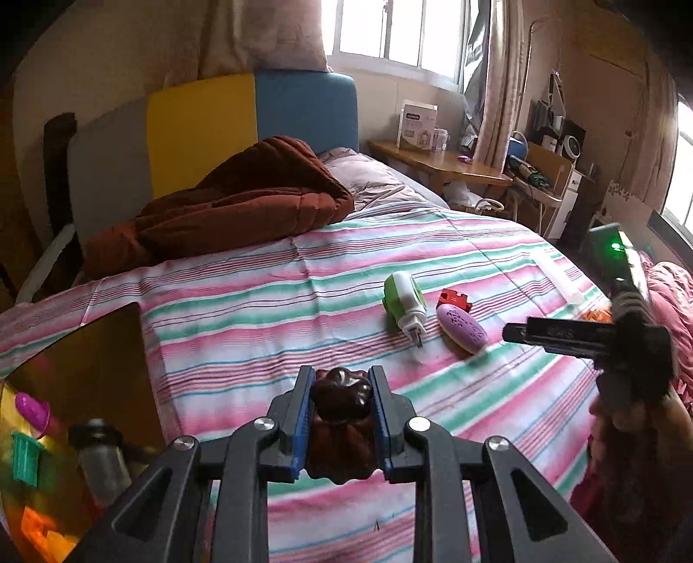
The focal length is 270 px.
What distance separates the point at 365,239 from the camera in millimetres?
433

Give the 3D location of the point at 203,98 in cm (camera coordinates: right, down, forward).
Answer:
(-44.5, -66.1, 58.9)

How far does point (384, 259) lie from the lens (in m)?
0.395

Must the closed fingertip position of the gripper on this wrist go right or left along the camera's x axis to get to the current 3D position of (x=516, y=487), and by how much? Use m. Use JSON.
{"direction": "right", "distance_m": 0.047}

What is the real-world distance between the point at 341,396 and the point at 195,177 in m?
0.895

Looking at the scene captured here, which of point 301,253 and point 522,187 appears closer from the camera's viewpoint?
point 301,253

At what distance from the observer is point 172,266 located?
351 millimetres

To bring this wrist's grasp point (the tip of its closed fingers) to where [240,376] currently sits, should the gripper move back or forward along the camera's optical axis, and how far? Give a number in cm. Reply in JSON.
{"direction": "forward", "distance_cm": 10.3}

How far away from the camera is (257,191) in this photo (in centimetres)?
40.8

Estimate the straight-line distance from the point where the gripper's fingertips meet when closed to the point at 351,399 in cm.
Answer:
3.7

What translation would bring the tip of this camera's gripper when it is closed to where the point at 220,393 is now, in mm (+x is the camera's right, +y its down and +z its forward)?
(-110, 50, 86)

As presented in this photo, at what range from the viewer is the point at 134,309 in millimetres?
211

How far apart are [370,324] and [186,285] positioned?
250 millimetres

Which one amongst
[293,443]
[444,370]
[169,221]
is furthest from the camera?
[169,221]

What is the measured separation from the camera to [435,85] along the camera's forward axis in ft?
3.458

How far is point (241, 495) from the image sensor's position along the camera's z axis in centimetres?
4.4

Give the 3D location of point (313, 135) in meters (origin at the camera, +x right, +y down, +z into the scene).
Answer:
(-0.096, -0.582, 0.796)

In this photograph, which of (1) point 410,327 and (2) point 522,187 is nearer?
(1) point 410,327

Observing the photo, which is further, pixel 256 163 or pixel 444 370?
pixel 256 163

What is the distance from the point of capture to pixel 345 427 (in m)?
0.093

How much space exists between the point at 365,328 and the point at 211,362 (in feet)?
0.557

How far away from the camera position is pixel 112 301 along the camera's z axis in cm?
28.7

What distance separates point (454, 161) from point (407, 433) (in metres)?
1.231

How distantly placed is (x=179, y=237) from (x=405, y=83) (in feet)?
4.468

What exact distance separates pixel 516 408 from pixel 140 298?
49.1 centimetres

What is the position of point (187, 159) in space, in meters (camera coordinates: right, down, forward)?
(-0.496, -0.462, 0.666)

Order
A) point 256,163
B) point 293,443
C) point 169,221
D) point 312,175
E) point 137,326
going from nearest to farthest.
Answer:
point 293,443 < point 137,326 < point 169,221 < point 312,175 < point 256,163
